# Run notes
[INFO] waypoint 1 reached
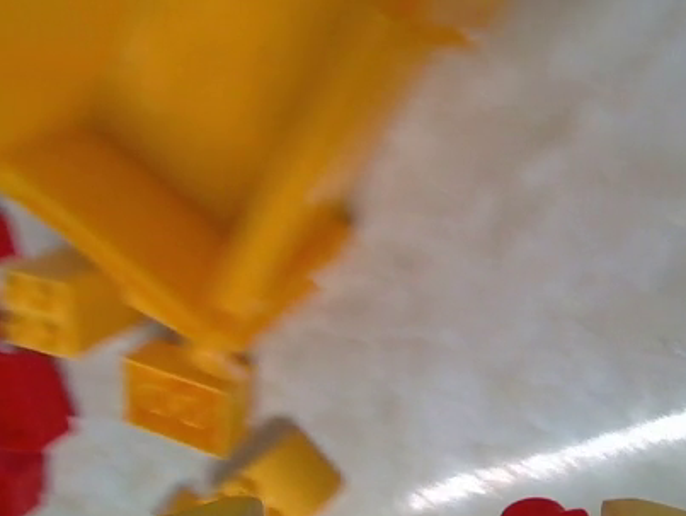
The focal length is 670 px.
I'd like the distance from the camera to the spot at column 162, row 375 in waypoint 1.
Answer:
0.266 m
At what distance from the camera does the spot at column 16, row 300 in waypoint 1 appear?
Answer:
0.261 m
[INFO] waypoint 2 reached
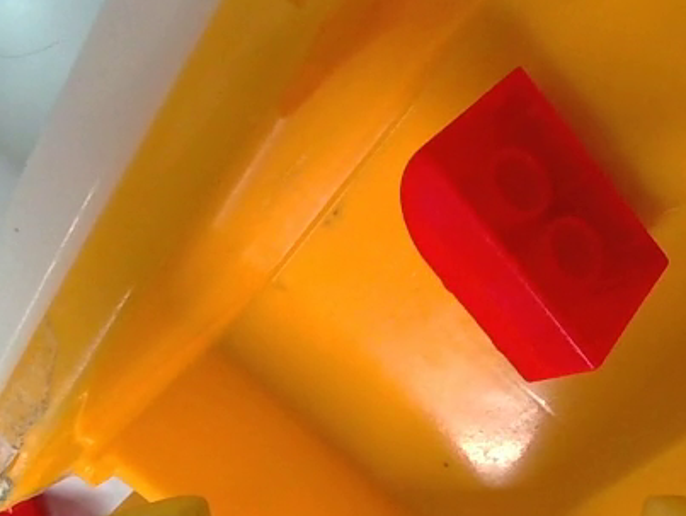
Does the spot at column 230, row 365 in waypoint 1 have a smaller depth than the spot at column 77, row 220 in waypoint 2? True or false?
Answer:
false
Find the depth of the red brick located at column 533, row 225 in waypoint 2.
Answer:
0.112 m
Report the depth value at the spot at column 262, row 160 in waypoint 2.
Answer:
0.090 m
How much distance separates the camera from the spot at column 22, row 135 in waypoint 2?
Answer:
0.190 m
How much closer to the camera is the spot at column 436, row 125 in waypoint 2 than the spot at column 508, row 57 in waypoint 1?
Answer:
0.057 m
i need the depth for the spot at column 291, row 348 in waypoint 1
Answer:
0.265 m
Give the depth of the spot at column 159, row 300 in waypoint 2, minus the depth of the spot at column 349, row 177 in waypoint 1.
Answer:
-0.131 m
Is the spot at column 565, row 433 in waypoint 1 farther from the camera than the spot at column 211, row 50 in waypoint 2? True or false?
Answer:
true
